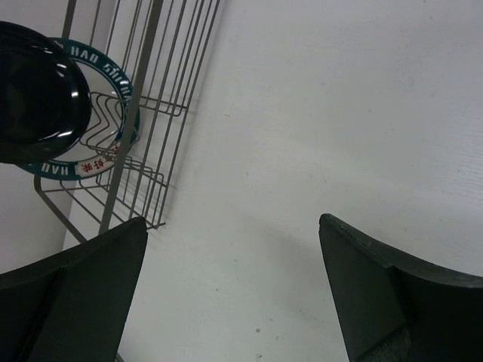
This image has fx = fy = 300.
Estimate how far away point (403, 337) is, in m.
0.071
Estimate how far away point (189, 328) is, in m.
0.389
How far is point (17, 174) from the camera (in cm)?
60.6
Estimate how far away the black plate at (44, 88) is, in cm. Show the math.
Physical size ≈ 14.6 cm
Edges: (45, 37), (45, 161)
Size in pixels = 161 - 37 = 124 px
Depth = focal length · physical size / size in pixels = 300 · 14.6 / 124 = 35.3 cm
